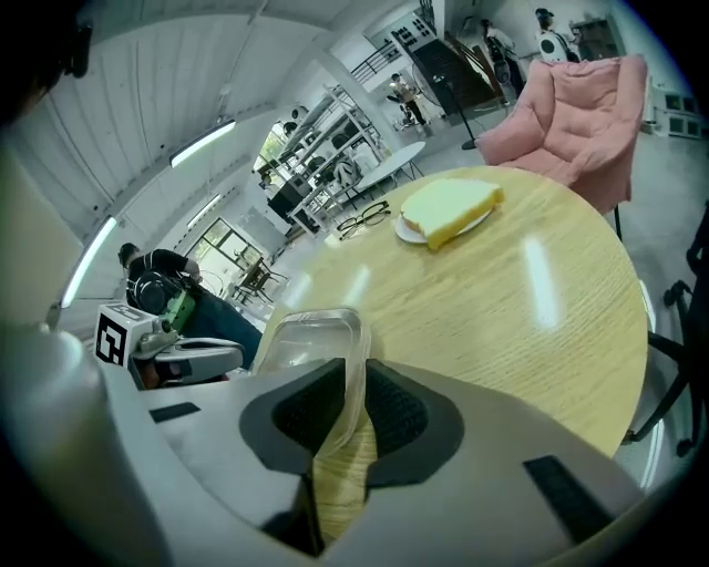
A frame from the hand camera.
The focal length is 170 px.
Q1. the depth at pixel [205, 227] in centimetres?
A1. Close to 410.2 centimetres.

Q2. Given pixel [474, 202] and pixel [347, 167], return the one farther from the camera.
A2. Pixel [347, 167].

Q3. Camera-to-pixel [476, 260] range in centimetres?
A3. About 14.3 centimetres from the camera.

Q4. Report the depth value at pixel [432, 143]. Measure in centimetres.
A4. I'd say 231.0 centimetres.

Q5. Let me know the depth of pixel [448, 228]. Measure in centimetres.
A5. 16.2 centimetres, roughly.

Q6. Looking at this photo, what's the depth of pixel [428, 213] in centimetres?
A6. I'd estimate 19.6 centimetres.

